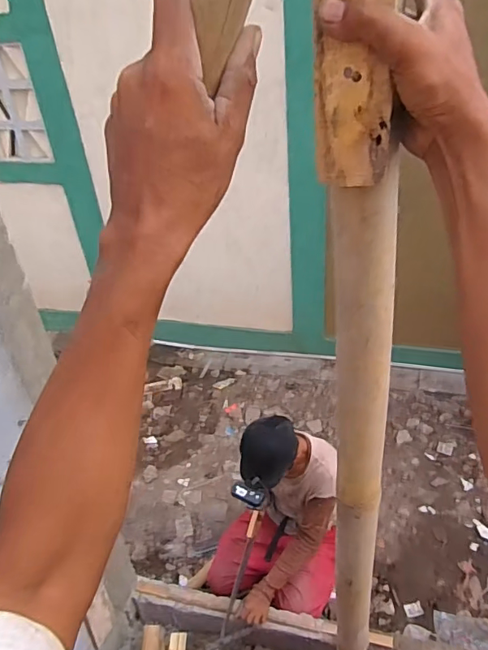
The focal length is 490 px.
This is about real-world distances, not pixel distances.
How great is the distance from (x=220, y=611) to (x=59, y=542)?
144.4 cm

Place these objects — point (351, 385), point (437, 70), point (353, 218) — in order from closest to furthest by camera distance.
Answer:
point (437, 70)
point (353, 218)
point (351, 385)

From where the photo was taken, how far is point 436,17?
35.1cm

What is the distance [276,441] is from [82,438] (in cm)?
118.2

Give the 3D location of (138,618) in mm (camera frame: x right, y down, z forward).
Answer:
(-364, 1017, 1627)

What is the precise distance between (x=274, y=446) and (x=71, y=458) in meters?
1.190

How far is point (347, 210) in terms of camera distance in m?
0.439

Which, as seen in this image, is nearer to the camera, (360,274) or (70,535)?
(70,535)

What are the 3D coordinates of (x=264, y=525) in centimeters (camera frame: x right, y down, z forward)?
(7.8, 76.3, 179.4)

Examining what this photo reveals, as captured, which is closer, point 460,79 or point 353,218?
point 460,79

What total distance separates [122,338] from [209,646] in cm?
155.7

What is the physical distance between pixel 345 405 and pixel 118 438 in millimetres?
311

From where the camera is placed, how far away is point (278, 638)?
1530 mm

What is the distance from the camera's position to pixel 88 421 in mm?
314

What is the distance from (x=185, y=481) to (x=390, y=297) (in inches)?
86.06

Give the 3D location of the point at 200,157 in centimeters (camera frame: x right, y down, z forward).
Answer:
(-2.4, -9.6, 30.0)

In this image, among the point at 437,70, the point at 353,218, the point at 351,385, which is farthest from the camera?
the point at 351,385

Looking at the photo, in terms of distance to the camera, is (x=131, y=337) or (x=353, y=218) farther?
(x=353, y=218)

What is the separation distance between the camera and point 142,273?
0.306 m

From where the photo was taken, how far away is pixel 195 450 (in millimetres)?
2671

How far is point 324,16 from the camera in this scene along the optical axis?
337 mm

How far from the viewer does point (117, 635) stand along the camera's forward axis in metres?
1.541

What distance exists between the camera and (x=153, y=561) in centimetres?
205.2
